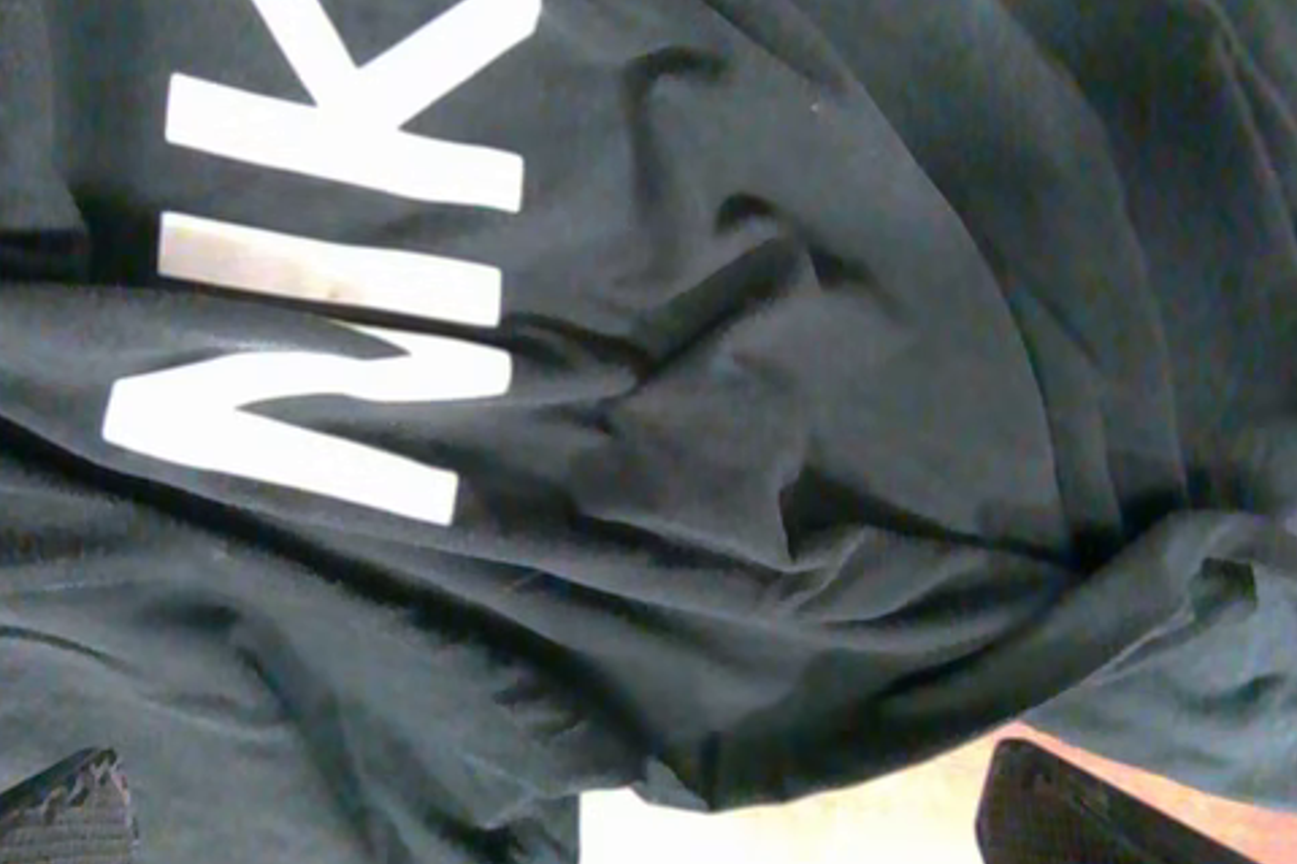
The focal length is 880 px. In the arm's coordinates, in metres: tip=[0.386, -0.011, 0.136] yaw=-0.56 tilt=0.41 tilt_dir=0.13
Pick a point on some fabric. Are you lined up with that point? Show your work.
Fabric: pixel (437, 410)
Where the gripper would land: (382, 505)
Offset right in the image ≈ 0.015 m
Offset up in the image ≈ 0.025 m
Image right, in the arm's axes = (cos(yaw), sin(yaw)) = (cos(-0.56), sin(-0.56)) = (0.847, -0.531)
Image up, in the arm's axes = (-sin(yaw), cos(yaw)) = (0.531, 0.847)
Move = offset right · image right + offset up · image up = 0.015 · (0.847, -0.531) + 0.025 · (0.531, 0.847) = (0.026, 0.013) m
Goal = tip + move = (0.386, -0.011) + (0.026, 0.013) = (0.412, 0.002) m
Length of the move = √(0.026² + 0.013²) = 0.029 m
Lined up (within 0.02 m)? 0.029 ≥ 0.02, so no
